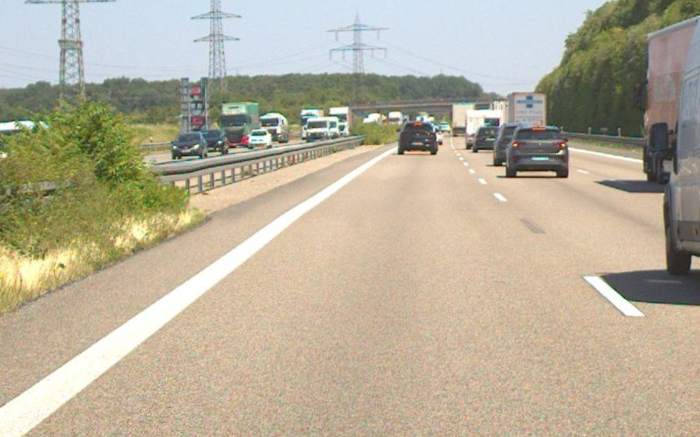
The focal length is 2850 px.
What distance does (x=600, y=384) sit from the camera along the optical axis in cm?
1665

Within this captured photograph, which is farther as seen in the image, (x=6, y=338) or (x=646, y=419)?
(x=6, y=338)

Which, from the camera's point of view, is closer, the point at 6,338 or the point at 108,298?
the point at 6,338

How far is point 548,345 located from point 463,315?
2957 millimetres

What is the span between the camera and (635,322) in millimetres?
21502

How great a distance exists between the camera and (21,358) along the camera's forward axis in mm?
17877

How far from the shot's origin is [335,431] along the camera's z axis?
45.6 ft

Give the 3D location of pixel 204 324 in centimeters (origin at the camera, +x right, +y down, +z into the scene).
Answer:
(-106, 76, 2088)

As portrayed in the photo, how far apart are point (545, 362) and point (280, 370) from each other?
183cm

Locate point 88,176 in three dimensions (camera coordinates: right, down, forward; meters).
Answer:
(-3.43, -0.56, 37.55)

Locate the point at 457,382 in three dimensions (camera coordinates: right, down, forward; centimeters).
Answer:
(62, 95, 1661)

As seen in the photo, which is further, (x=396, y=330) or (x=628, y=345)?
(x=396, y=330)

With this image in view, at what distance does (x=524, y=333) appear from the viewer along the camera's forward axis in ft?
66.1

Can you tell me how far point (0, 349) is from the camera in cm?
1868

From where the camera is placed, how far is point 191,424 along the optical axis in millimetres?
14234

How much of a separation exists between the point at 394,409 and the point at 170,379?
197 centimetres

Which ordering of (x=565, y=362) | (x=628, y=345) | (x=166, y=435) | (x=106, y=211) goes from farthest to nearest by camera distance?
(x=106, y=211), (x=628, y=345), (x=565, y=362), (x=166, y=435)

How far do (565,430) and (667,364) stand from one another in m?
4.06

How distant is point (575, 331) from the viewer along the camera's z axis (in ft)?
67.7

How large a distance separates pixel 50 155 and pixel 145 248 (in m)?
3.71

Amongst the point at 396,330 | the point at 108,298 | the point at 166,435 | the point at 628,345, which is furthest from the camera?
the point at 108,298

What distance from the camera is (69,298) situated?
2409cm

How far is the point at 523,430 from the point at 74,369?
4053mm
